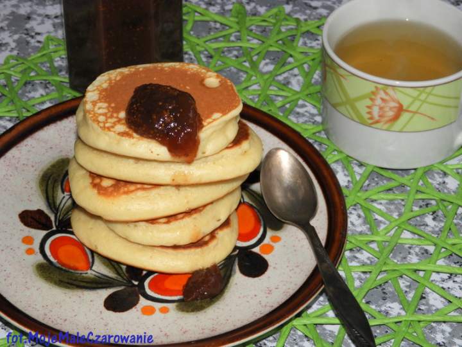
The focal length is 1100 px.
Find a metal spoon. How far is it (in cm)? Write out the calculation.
Pixel: (298, 214)
Edges: (269, 152), (366, 345)
Apparent size = sqrt((366 - 269)^2 + (345 - 152)^2) = 216 px
True size ≈ 11.9 cm
Distance from the camera = focal length * true size / apparent size = 1100 * 11.9 / 216 = 60.6 cm
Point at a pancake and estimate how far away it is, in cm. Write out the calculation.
Pixel: (177, 169)
Edges: (82, 166), (260, 158)
Apparent size = sqrt((260 - 82)^2 + (166 - 158)^2) = 178 px
True size ≈ 9.1 cm
Distance from the camera = focal length * true size / apparent size = 1100 * 9.1 / 178 = 56.2 cm
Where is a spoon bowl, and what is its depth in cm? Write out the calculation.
Pixel: (287, 187)
Edges: (271, 150), (303, 222)
Apparent size = sqrt((303 - 271)^2 + (222 - 150)^2) = 79 px
True size ≈ 4.4 cm
Distance from the camera = focal length * true size / apparent size = 1100 * 4.4 / 79 = 61.3 cm
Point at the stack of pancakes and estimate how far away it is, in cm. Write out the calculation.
Pixel: (155, 178)
Edges: (149, 269), (172, 63)
Apparent size = sqrt((172 - 149)^2 + (269 - 63)^2) = 207 px
True size ≈ 10.7 cm
Distance from the camera = focal length * true size / apparent size = 1100 * 10.7 / 207 = 56.9 cm
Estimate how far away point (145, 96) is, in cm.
55.4
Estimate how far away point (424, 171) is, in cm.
66.6
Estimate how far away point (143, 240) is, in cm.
57.1
